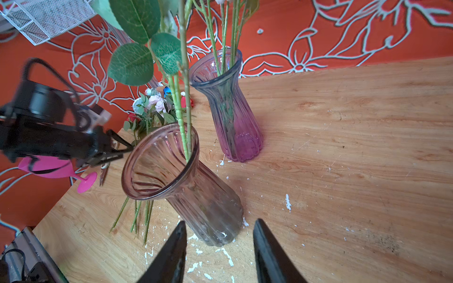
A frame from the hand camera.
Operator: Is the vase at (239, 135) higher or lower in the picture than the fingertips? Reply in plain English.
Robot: In the picture, the vase at (239, 135) appears higher than the fingertips.
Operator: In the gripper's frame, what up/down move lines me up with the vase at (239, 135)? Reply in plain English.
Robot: The gripper should go 6.0 cm down.
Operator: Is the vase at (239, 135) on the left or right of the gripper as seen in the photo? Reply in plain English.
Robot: My answer: right.
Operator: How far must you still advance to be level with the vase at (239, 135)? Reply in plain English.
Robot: About 24.9 cm along the axis.
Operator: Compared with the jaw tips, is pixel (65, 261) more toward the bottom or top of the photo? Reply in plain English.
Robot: Pixel (65, 261) is closer to the bottom edge than the jaw tips.
